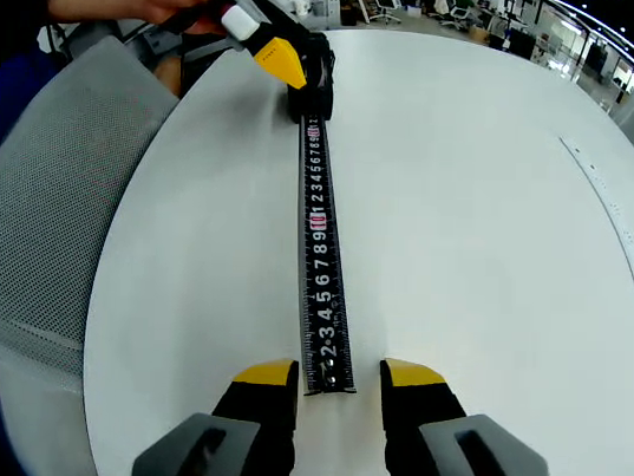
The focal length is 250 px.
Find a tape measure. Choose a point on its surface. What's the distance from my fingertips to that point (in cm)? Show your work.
Where the fingertips would meet: pixel (339, 357), depth ≈ 12.5 cm
Tape measure: pixel (328, 372), depth ≈ 11.1 cm
Forward = object depth - fingertip depth = 11.1 - 12.5 = -1.4 cm
Right of the fingertips ≈ -0.6 cm
Down from the fingertips ≈ 0.2 cm
Distance = √(forward² + right² + down²) = √((-1.4)² + (-0.6)² + 0.2²) = 1.5 cm
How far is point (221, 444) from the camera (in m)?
0.045
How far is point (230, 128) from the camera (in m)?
0.239
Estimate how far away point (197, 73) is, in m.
0.812
